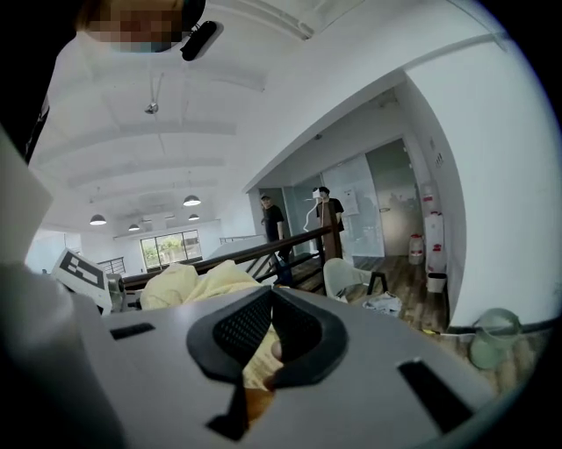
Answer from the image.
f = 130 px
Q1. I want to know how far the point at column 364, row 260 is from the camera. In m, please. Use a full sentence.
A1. In camera coordinates, the point at column 364, row 260 has a depth of 2.53 m.

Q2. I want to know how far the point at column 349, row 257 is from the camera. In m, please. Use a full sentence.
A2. In camera coordinates, the point at column 349, row 257 has a depth of 2.96 m.

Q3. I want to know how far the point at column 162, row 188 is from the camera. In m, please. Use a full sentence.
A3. In camera coordinates, the point at column 162, row 188 has a depth of 3.81 m.

